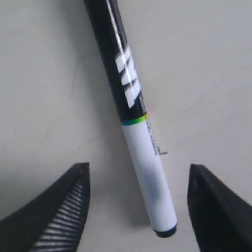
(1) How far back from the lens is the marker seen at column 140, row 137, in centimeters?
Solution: 13.3 centimeters from the camera.
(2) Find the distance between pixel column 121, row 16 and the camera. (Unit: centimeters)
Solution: Around 12.9 centimeters.
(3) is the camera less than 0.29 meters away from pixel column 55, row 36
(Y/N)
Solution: Y
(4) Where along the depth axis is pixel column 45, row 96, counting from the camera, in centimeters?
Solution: It's about 14.6 centimeters away.
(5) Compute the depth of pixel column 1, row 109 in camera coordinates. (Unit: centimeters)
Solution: Close to 15.0 centimeters.
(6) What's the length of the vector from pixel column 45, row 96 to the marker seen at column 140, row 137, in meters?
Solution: My estimate is 0.058 meters.
